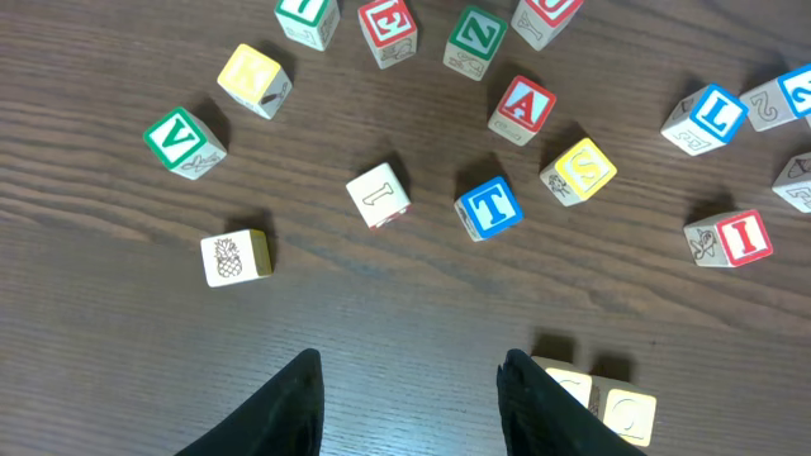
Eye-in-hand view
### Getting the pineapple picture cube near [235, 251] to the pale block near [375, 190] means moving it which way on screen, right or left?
right

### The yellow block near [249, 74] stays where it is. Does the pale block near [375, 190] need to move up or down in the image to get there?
up

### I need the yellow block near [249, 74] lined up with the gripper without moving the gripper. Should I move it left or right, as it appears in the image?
right

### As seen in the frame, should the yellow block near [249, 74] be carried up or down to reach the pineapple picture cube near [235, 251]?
down

